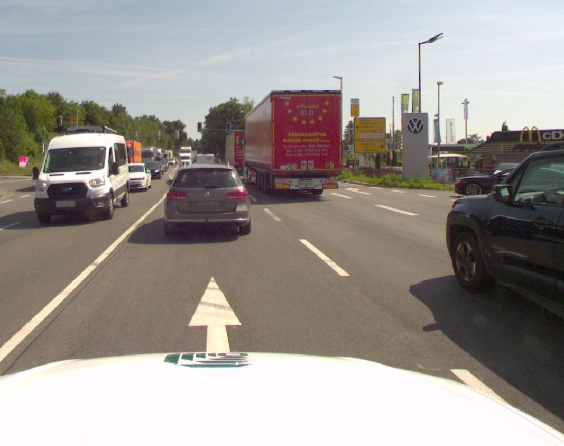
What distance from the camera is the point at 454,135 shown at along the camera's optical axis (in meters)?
79.3

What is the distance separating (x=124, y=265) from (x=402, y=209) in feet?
33.3

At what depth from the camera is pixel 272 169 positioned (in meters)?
18.4

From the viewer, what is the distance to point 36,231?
1134cm

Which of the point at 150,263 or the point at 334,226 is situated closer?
the point at 150,263

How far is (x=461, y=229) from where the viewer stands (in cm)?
644

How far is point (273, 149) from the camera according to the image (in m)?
18.2

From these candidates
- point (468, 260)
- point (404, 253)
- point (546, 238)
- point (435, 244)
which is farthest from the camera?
point (435, 244)

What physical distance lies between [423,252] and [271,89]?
436 inches

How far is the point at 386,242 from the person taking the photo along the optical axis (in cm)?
964

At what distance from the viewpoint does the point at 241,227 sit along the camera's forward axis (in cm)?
996

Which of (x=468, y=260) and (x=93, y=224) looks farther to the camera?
(x=93, y=224)

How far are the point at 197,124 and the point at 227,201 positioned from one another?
60.3 metres

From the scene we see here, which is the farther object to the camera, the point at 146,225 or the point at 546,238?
the point at 146,225

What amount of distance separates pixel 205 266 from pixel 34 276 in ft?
7.68

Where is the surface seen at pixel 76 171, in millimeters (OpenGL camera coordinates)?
(-5737, 1364, -13431)

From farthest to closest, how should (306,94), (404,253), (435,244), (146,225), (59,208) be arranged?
1. (306,94)
2. (59,208)
3. (146,225)
4. (435,244)
5. (404,253)

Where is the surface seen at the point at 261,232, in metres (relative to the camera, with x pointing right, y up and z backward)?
(-0.52, -0.17, -10.76)

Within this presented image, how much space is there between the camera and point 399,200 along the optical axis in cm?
1857

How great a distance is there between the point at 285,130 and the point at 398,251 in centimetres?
1048

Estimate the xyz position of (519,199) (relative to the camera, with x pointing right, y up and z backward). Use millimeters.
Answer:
(2147, 247, -5224)

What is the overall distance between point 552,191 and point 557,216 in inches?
21.4

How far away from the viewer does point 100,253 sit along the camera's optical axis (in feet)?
26.5
